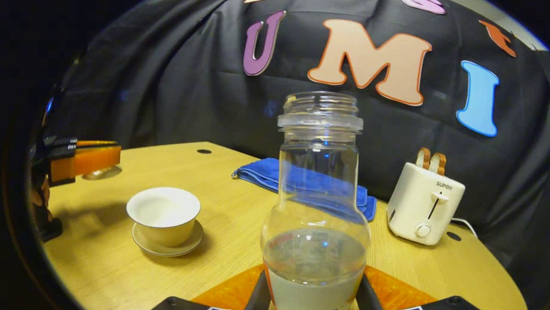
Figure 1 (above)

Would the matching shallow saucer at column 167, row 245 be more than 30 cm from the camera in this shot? no
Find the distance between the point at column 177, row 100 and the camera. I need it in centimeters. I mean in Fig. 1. 90.7 cm
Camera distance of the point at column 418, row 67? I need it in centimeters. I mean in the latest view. 41.1 cm
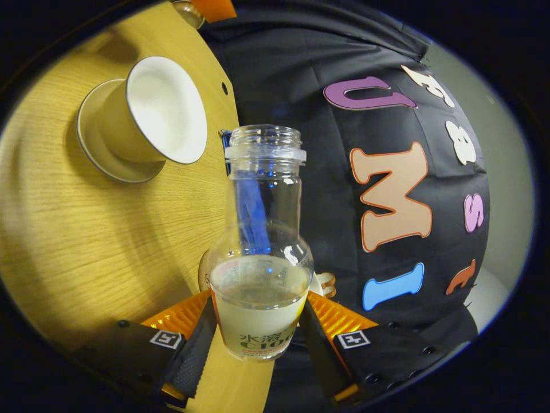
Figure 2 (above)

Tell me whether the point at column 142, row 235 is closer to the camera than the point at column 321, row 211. yes
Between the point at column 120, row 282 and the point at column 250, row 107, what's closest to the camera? the point at column 120, row 282
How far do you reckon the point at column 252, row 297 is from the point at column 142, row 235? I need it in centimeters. 11.5 cm
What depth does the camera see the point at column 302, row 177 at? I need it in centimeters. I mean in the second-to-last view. 8.7 cm
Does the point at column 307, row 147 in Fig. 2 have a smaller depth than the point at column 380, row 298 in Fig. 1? no
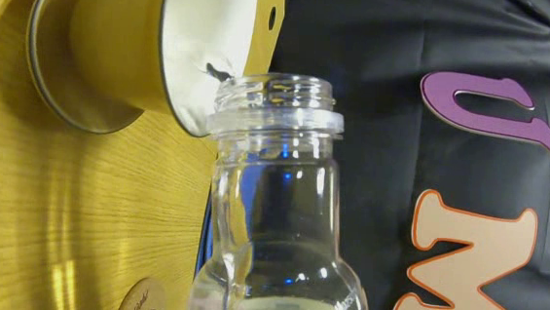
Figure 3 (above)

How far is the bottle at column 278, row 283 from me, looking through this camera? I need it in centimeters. 8.1 cm
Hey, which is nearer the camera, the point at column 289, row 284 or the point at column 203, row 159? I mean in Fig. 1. the point at column 289, row 284
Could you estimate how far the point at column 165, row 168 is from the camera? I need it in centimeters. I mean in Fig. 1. 46.6 cm
